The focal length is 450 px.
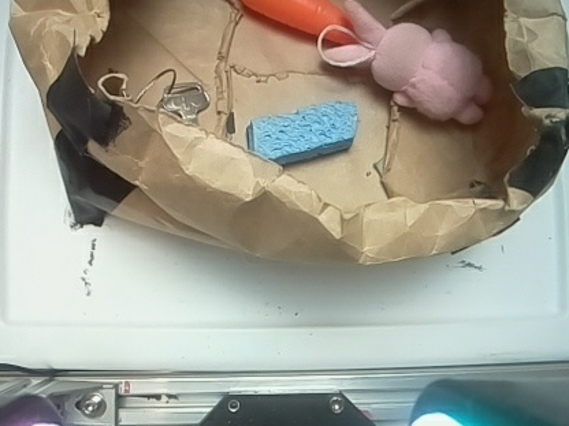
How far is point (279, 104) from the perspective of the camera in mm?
302

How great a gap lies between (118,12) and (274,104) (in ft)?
0.387

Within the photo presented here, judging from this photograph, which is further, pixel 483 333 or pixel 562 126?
pixel 483 333

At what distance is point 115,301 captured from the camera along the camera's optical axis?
272 mm

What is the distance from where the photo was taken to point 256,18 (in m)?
0.305

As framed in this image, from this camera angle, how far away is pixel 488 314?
30.0 centimetres

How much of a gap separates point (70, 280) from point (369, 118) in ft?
0.725

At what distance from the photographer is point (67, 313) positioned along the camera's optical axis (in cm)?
26.7

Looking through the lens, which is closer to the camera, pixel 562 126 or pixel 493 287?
pixel 562 126

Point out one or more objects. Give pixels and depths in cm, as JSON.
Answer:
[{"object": "white desk", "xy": [260, 296], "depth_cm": 28.4}]

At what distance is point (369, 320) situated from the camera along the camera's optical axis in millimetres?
290

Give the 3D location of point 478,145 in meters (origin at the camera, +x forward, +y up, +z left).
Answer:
(0.299, 0.042, -0.121)

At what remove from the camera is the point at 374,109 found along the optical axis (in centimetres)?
31.2

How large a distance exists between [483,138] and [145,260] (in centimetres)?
22.4

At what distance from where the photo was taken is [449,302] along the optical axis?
11.73 inches

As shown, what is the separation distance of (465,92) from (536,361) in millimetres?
179

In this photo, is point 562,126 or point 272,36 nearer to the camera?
point 562,126

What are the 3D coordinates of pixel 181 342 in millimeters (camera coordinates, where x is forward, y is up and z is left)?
(272, -80, 64)
